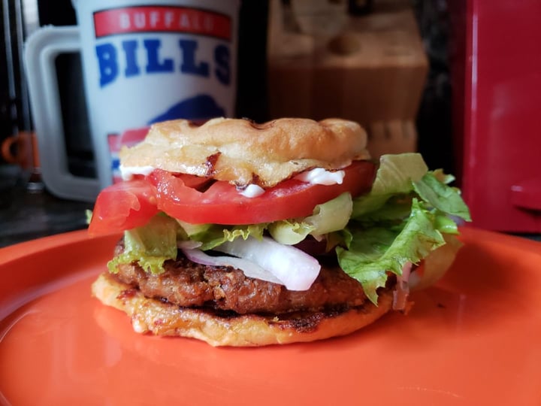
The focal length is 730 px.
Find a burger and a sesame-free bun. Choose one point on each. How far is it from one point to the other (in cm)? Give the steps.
Burger: pixel (269, 232), depth ~ 26.5 cm
Sesame-free bun: pixel (234, 325), depth ~ 25.3 cm
Gap in the image plane ~ 3.4 cm
Depth gap = 26.5 - 25.3 = 1.2 cm
Total distance = sqrt(gap in the image plane**2 + depth gap**2) = sqrt(3.4**2 + 1.2**2) = 3.6 cm
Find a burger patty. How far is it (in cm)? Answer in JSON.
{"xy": [240, 289], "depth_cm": 25.4}
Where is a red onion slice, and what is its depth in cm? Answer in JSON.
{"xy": [232, 262], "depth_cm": 26.2}
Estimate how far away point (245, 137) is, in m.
0.256
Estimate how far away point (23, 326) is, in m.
0.268
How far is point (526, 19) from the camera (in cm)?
33.9
